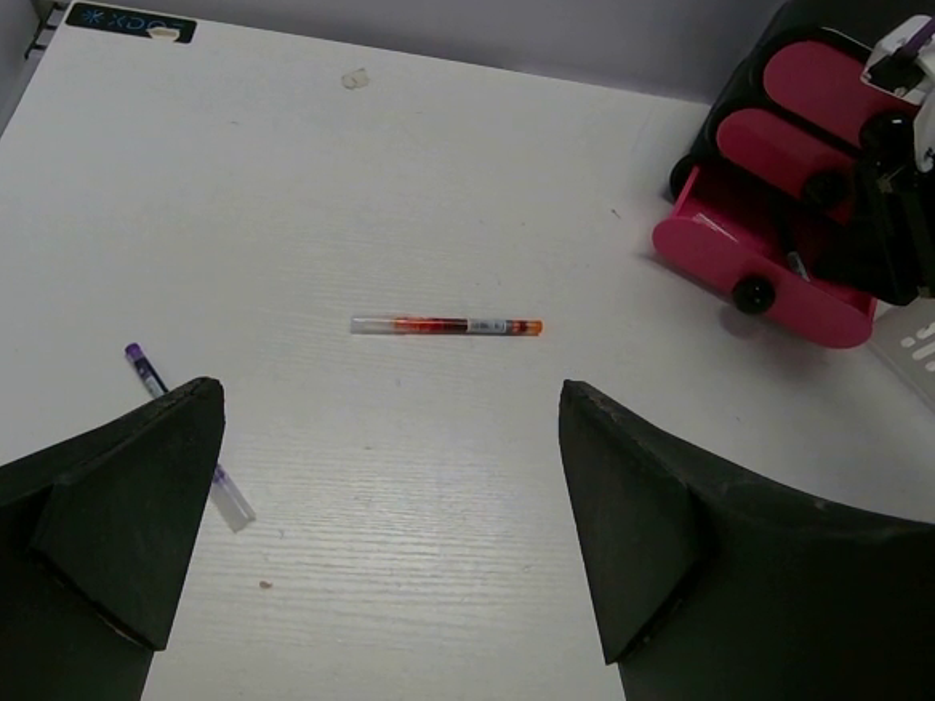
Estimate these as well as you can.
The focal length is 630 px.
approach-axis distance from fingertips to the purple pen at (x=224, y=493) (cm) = 7.8
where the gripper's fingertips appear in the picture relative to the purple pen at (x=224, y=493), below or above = above
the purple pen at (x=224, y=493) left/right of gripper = left
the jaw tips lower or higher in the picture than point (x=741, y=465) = higher
